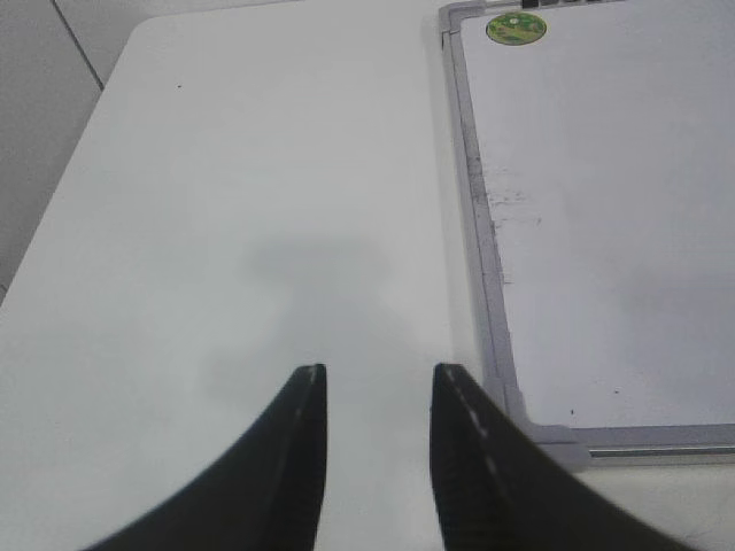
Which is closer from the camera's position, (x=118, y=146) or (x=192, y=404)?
(x=192, y=404)

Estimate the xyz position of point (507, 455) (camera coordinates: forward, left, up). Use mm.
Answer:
(82, -20, -29)

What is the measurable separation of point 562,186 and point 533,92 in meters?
0.111

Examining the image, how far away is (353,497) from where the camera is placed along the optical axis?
11.13 inches

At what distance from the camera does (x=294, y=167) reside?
0.447 m

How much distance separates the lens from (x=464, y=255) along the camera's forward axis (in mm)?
372

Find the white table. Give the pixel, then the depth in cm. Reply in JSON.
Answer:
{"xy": [231, 207], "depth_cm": 42.6}

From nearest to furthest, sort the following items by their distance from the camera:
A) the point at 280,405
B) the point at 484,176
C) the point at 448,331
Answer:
1. the point at 280,405
2. the point at 448,331
3. the point at 484,176

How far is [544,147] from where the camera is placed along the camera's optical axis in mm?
425

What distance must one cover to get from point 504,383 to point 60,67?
20.25 inches

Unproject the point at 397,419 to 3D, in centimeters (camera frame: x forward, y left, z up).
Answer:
(30.5, -1.6, -8.8)

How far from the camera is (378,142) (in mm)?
454

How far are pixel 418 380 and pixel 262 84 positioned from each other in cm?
33.5

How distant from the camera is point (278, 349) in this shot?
0.343 m

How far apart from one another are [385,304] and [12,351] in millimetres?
241

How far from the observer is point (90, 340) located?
36.3 cm

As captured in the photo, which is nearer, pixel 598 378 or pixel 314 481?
pixel 314 481

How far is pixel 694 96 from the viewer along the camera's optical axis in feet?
1.446
